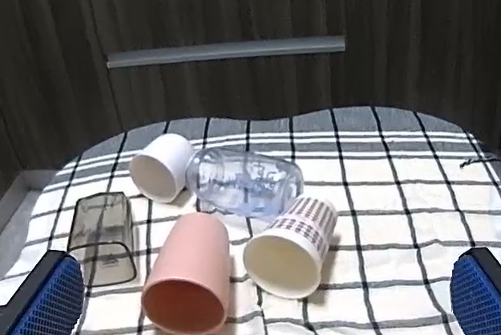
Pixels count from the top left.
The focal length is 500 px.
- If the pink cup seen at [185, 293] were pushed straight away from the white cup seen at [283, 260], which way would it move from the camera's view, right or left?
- left
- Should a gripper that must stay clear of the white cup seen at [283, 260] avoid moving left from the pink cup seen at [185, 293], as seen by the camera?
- no
